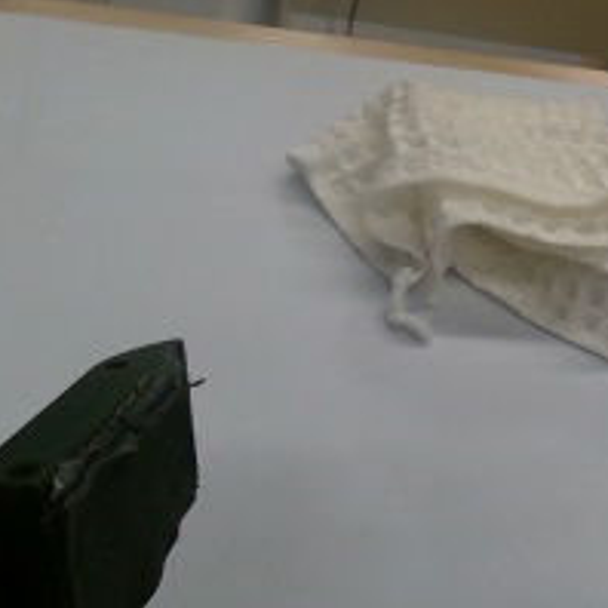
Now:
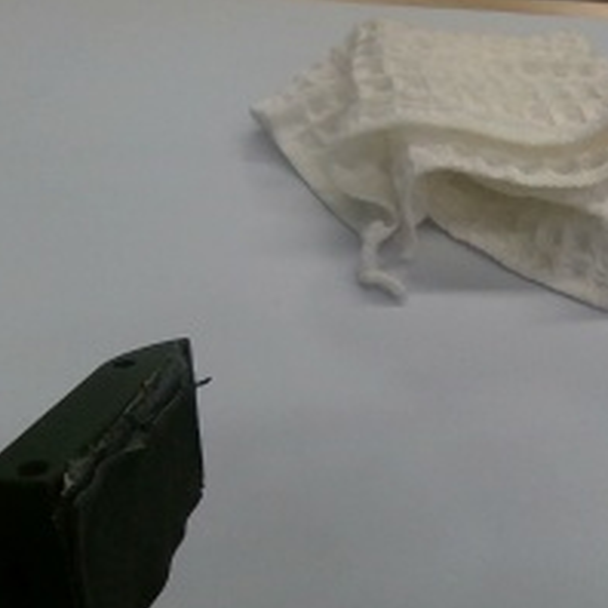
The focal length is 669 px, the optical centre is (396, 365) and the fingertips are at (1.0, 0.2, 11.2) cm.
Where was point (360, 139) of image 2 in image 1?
[395, 191]
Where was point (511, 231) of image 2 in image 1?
[528, 283]
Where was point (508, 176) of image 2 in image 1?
[531, 234]
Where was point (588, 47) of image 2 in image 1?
[601, 117]
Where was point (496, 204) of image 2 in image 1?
[515, 257]
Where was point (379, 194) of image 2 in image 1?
[409, 243]
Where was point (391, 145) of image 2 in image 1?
[422, 198]
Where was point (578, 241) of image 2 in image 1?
[591, 296]
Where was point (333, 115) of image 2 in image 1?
[366, 165]
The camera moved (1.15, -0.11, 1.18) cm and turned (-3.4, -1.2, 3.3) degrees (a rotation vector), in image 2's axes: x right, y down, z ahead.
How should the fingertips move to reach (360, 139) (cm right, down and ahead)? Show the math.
Match in image 1: (395, 191)
Lens distortion: small
Corrected for the turn = (395, 191) rotated by (3.4, 1.2, -3.3) degrees = (398, 148)
Parallax in x = 398 - 360 = 38 px
Pixels from centre = 398 - 396 = 2 px
Depth = (focal length · move right - pixels from centre · move ahead) / parallax = (669 · 1.15 - 2 · 1.18) / 38 = (769.35 - 2.36) / 38 = 766.99 / 38 = 20.2 cm
Right of the camera = (x - centre x) · depth / focal length = (360 - 396) · 20.2 / 669 = -1.1 cm
Down from the camera = (y - centre y) · depth / focal length = (139 - 365) · 20.2 / 669 = -6.8 cm
Offset = (right, down, depth) - fingertips = (-1.1, -6.8, 20.2) - (1.0, 0.2, 11.2) = (-2.1, -7.0, 9.0) cm
Between the fingers? no
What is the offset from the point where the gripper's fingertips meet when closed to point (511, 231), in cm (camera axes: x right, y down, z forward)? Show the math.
Match in image 1: (528, 283)
Lens distortion: small
Corrected for the turn = (528, 283) rotated by (3.4, 1.2, -3.3) degrees = (538, 234)
Parallax in x = 538 - 511 = 27 px
Pixels from centre = 538 - 396 = 142 px
Depth = (focal length · move right - pixels from centre · move ahead) / parallax = (669 · 1.15 - 142 · 1.18) / 27 = (769.35 - 167.56) / 27 = 601.79 / 27 = 22.3 cm
Right of the camera = (x - centre x) · depth / focal length = (511 - 396) · 22.3 / 669 = 3.8 cm
Down from the camera = (y - centre y) · depth / focal length = (231 - 365) · 22.3 / 669 = -4.5 cm
Offset = (right, down, depth) - fingertips = (3.8, -4.5, 22.3) - (1.0, 0.2, 11.2) = (2.8, -4.7, 11.1) cm
Between the fingers? no
